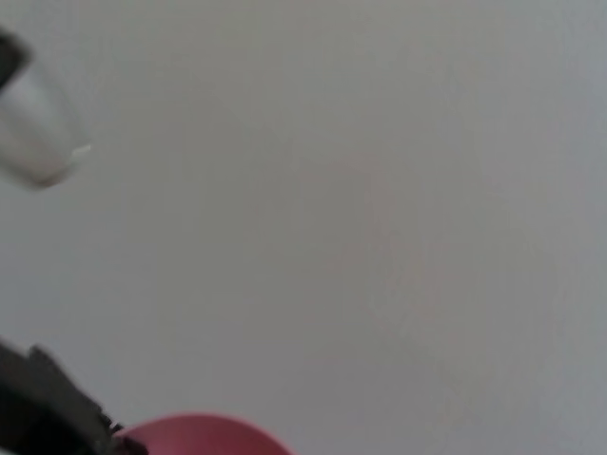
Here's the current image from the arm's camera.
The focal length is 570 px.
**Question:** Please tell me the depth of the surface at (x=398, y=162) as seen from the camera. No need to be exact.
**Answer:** about 404 mm

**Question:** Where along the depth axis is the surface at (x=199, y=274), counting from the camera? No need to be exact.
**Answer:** about 411 mm

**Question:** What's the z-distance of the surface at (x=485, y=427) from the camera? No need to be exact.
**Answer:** about 385 mm

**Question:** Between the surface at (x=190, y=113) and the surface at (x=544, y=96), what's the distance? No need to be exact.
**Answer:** about 248 mm

